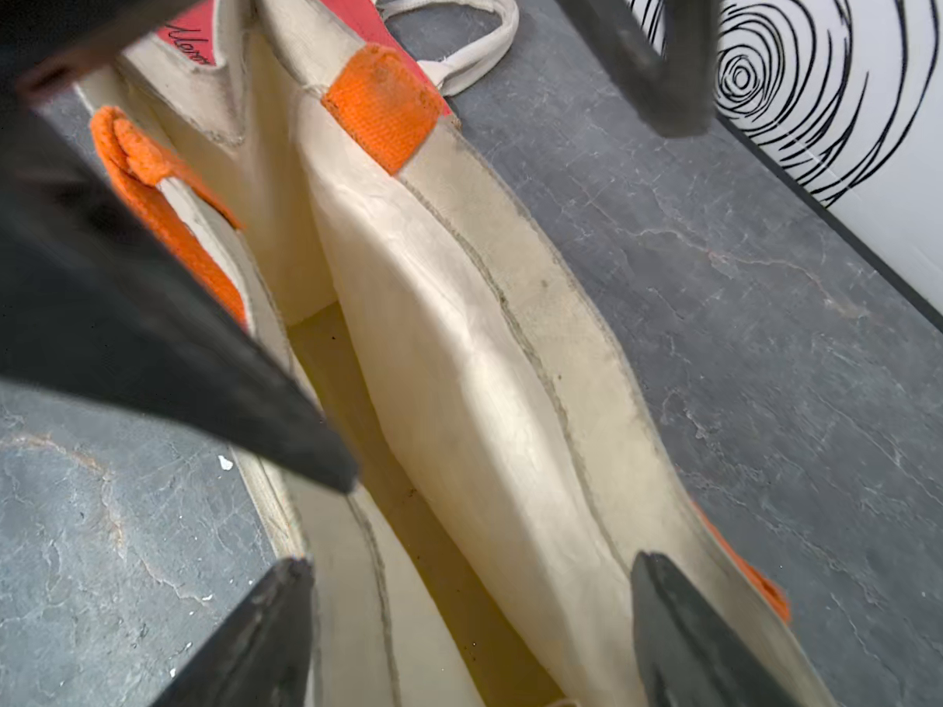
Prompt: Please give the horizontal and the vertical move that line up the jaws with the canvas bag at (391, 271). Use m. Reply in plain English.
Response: 0.030 m to the left and 0.011 m up in the tool frame.

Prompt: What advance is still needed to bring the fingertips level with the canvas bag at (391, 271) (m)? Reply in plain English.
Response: 0.099 m from the fingertips.

